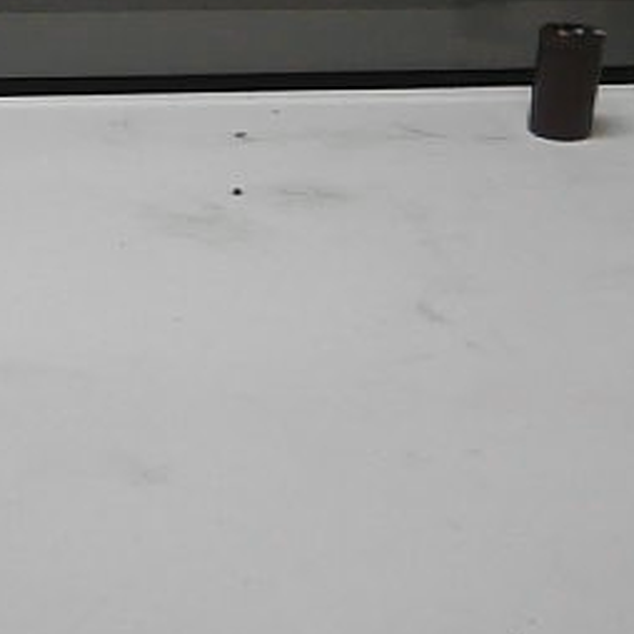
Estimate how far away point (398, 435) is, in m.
0.385
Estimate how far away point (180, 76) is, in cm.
67.2
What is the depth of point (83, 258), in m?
0.498
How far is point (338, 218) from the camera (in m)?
0.523
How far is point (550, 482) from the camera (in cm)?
36.4
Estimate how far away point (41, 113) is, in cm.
63.8
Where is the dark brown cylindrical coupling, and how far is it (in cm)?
(565, 83), 57.8 cm
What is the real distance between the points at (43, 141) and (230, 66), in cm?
12.2
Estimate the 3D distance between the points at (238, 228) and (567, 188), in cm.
15.3
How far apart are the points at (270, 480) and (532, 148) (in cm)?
28.3
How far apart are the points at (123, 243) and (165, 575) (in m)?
0.194
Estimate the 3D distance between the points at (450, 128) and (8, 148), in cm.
21.8
